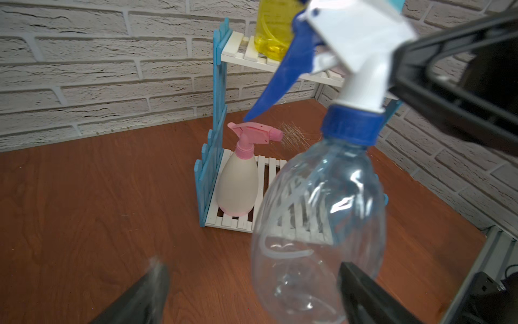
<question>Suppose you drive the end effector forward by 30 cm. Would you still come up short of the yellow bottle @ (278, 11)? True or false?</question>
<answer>False</answer>
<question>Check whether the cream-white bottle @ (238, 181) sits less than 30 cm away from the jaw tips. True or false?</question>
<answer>True</answer>
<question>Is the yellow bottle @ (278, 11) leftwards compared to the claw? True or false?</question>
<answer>False</answer>
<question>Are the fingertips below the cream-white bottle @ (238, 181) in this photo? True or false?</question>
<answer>True</answer>
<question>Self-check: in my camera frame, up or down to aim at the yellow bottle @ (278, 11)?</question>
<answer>Up</answer>
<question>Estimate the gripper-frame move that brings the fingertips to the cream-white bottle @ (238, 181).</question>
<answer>3.0 cm left, 8.0 cm down and 21.6 cm forward</answer>
